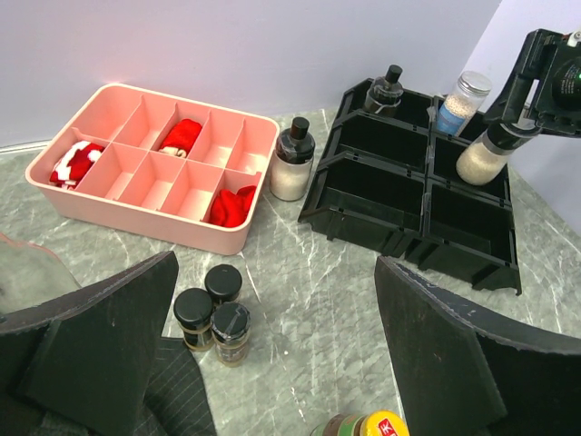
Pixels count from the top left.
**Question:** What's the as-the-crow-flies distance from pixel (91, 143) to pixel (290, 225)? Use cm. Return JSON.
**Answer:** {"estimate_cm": 33.0}

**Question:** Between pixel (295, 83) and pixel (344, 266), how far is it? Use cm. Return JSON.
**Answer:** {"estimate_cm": 38.2}

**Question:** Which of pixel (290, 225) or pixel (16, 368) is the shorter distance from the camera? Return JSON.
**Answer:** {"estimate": "pixel (16, 368)"}

